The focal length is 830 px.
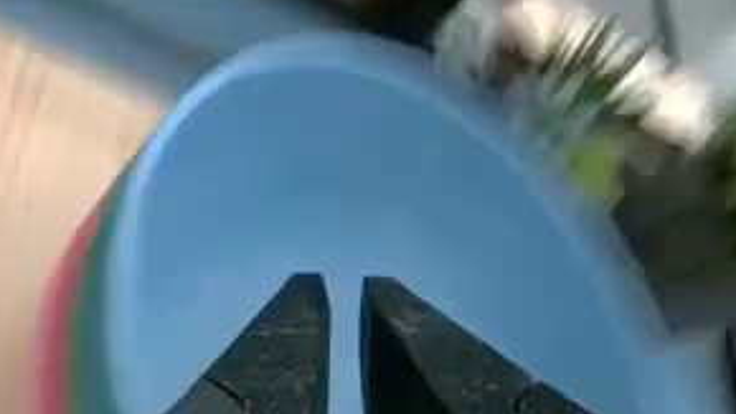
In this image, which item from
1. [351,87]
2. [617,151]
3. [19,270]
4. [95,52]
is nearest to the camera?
[351,87]

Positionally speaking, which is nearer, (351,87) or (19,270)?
(351,87)

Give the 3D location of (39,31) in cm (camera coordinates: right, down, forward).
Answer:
(-12.5, -6.6, 29.7)

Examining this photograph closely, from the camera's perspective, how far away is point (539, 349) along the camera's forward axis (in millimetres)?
192

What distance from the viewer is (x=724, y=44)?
122.89 inches

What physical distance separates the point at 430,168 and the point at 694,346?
0.61 m

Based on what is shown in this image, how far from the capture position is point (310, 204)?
0.20 m

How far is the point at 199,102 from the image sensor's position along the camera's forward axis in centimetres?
16.2

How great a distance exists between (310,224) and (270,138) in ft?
0.08

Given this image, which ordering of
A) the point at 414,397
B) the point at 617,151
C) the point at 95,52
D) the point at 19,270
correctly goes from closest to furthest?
the point at 414,397
the point at 19,270
the point at 95,52
the point at 617,151

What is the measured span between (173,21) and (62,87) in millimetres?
257

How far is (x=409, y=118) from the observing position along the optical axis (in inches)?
7.59

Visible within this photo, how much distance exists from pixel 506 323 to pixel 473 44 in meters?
0.52

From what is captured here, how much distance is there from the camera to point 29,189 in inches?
10.63

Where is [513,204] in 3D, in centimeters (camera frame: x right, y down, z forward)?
(3.3, -0.1, 19.6)

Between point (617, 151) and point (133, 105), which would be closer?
point (133, 105)

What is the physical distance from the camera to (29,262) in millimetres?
260

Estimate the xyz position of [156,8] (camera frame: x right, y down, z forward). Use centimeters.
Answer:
(-14.2, -13.3, 53.2)

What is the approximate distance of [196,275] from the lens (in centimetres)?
17.3

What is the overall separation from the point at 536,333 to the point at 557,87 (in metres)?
0.43

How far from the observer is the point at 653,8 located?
9.645 feet
